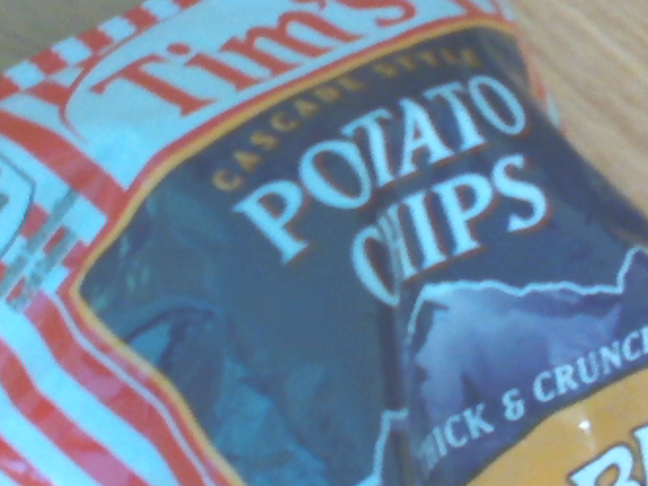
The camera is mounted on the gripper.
Does this frame include the bag?
Answer: yep
How far does the spot at column 256, row 231 lie from the point of view of this shot? (Unit: mm) Reply in plain English.
Answer: That's 160 mm.
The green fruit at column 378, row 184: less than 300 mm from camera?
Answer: I can't answer that: there isn't a green fruit in the photo.
